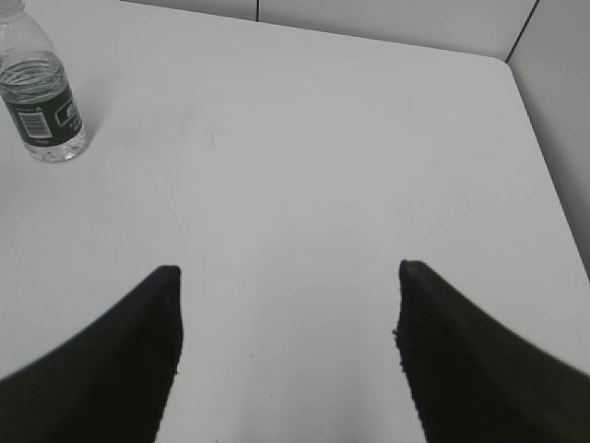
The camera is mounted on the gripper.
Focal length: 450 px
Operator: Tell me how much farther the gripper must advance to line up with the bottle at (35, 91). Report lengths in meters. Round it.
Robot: About 0.31 m.
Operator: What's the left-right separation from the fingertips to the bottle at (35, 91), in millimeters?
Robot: 218 mm left.
